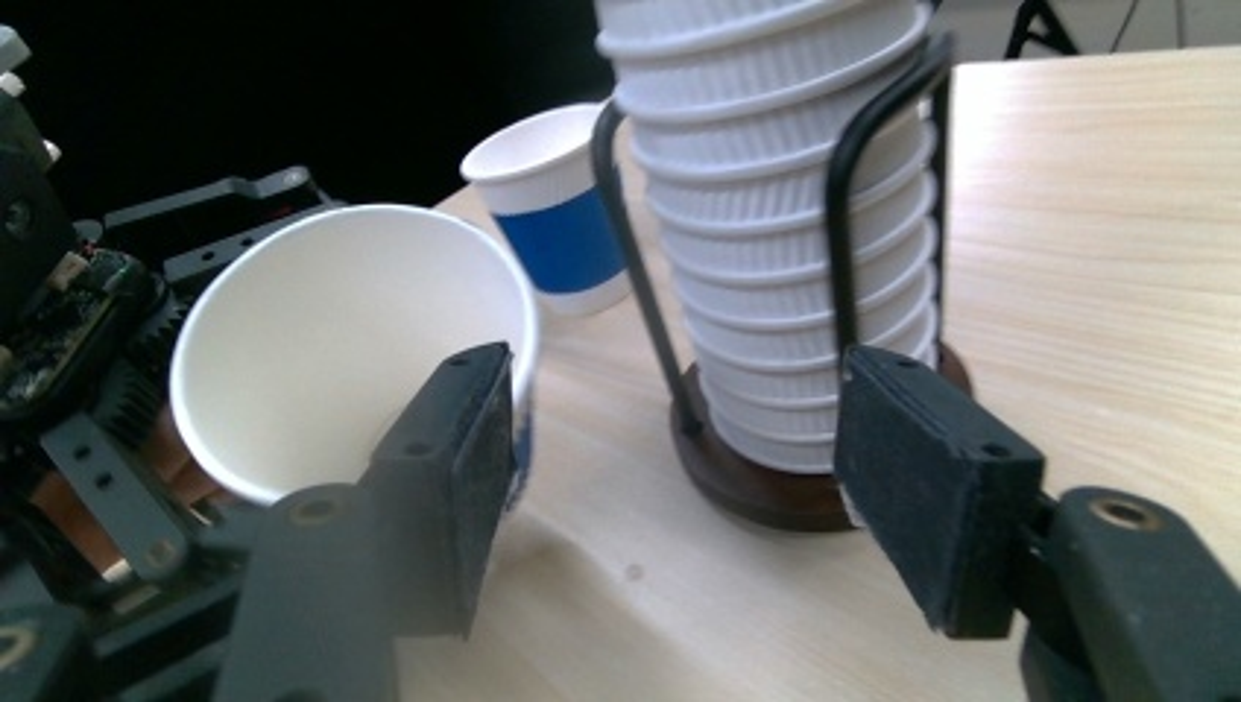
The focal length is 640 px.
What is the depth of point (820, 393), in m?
0.184
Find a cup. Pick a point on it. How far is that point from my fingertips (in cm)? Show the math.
Where the fingertips would meet: at (669, 387), depth ≈ 11.2 cm
Cup: at (528, 168), depth ≈ 28.6 cm
Forward = object depth - fingertip depth = 28.6 - 11.2 = 17.4 cm
Right of the fingertips ≈ -5.0 cm
Down from the fingertips ≈ -8.8 cm
Straight-line distance = sqrt(forward^2 + right^2 + down^2) = sqrt(17.4^2 + (-5.0)^2 + (-8.8)^2) = 20.1 cm
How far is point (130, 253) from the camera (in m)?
0.177
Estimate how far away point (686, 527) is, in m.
0.220
